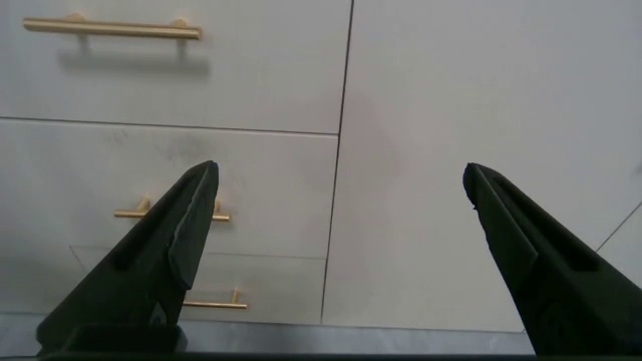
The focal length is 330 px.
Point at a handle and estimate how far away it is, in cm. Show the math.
Pixel: (72, 24)
Opposite edges: (23, 20), (200, 31)
Size in pixels = √((200 − 23)² + (31 − 20)²) = 177 px
Actual size ≈ 13.4 cm
Distance = focal length × actual size / size in pixels = 330 × 13.4 / 177 = 25.0 cm
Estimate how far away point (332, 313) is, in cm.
59.1
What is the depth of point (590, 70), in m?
0.293
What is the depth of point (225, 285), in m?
0.537
